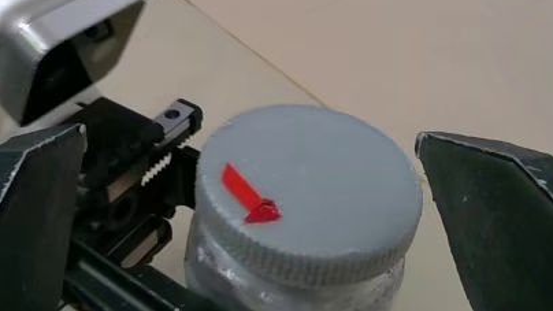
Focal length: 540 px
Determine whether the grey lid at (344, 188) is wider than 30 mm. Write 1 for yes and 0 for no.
1
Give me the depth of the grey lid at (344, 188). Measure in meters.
About 0.112 m.
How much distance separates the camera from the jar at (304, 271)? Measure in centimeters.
About 10.2 cm.
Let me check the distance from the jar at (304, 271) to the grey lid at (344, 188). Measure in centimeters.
About 2.0 cm.
